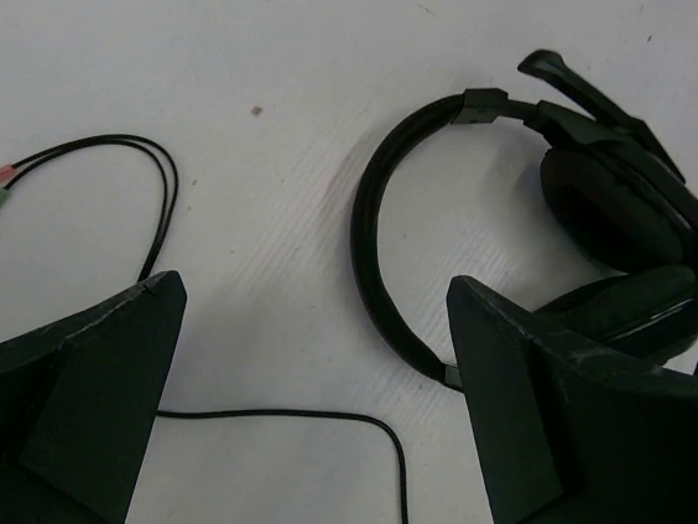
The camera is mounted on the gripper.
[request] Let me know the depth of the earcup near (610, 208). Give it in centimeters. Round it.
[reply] 24 cm
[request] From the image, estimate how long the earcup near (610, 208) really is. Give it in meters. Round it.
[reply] 0.08 m
